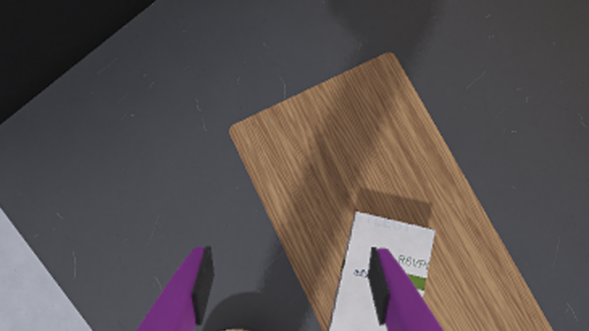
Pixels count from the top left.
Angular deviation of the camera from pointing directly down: 15 degrees
